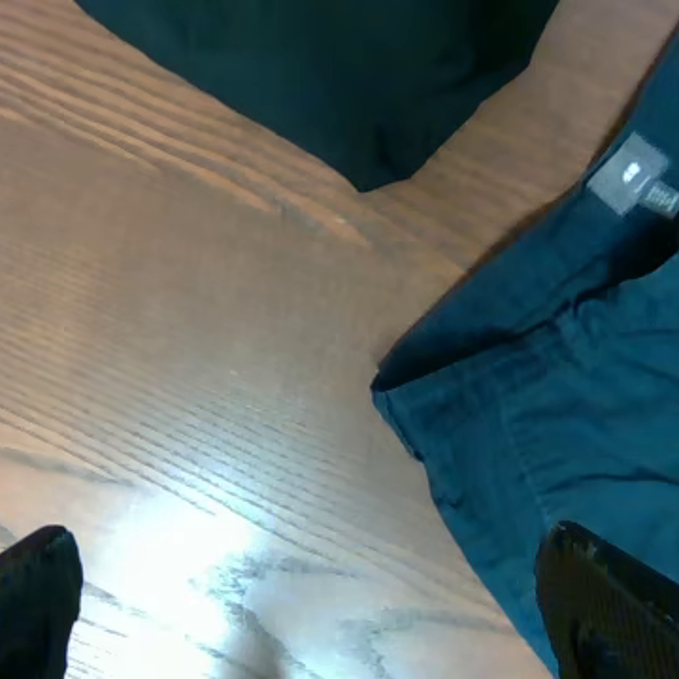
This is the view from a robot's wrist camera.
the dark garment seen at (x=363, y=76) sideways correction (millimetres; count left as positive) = -29
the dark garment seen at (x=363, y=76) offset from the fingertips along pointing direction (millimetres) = 289
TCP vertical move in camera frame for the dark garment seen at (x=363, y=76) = up
